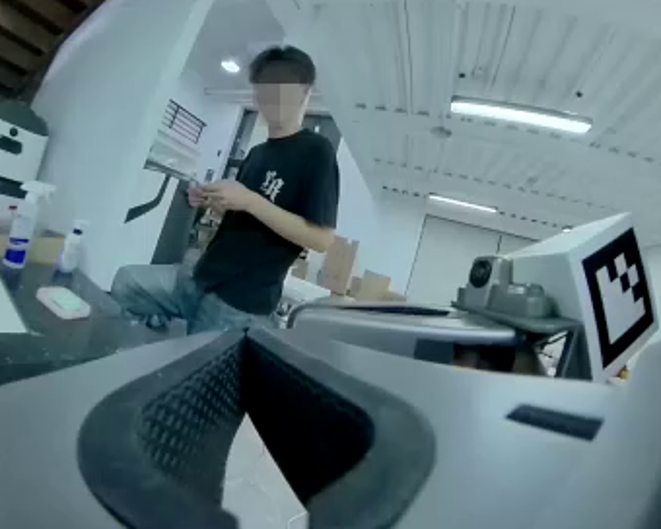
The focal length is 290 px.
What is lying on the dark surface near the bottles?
A small white, rounded rectangular object with a pale green top is lying there.
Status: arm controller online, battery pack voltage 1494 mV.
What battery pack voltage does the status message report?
1494 mV
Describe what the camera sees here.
A person in a black T-shirt and jeans holds something small in both hands in a bright white room. Spray bottles stand on a dark surface at the left, and a white block with a black-and-white square marker is at the right. The dark, textured jaws of a gripper are in the foreground.
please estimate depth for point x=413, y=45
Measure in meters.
2.001 metres
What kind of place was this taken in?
It was taken indoors, in a workshop-like room with white walls and a ribbed white ceiling.
